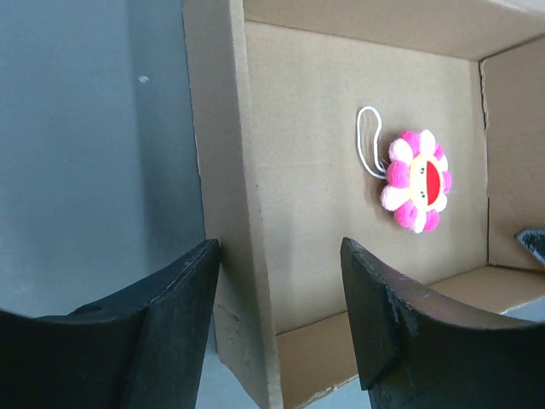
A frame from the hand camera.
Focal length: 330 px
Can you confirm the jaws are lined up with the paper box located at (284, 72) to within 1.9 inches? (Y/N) Y
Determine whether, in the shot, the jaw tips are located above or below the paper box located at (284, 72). Below
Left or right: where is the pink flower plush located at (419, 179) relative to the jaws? Right
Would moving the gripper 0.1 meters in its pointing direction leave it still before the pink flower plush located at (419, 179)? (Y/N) N
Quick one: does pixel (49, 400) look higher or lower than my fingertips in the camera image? Lower
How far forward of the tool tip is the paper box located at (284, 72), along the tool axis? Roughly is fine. ~10 centimeters
